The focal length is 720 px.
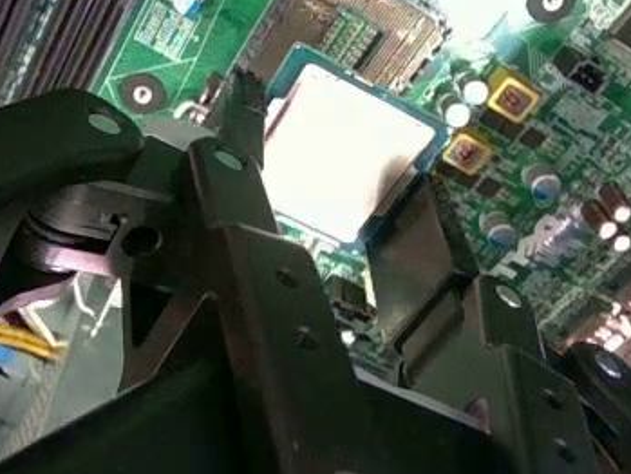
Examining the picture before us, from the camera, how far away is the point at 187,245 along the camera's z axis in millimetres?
100

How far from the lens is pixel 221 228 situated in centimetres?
9.2

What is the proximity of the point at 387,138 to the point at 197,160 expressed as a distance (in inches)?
2.04

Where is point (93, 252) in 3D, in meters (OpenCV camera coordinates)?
(-0.033, 0.002, 0.104)

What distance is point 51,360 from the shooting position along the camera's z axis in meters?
0.221

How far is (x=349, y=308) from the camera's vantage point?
22.7 cm

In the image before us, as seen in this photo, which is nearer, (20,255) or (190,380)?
(190,380)

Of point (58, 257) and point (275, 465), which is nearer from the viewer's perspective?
point (275, 465)

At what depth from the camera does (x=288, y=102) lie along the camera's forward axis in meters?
0.141

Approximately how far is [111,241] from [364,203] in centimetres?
6.5

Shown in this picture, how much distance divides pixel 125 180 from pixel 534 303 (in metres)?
0.167

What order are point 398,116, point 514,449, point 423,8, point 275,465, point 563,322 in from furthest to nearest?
point 563,322
point 423,8
point 398,116
point 514,449
point 275,465

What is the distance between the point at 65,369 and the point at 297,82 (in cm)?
10.0

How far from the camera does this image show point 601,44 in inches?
7.27

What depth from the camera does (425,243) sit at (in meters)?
0.141

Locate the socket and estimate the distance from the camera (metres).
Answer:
[364, 6], 0.174 metres

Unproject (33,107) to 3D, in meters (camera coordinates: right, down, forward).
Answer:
(-0.040, -0.018, 0.098)

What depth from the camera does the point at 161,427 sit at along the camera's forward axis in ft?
0.227
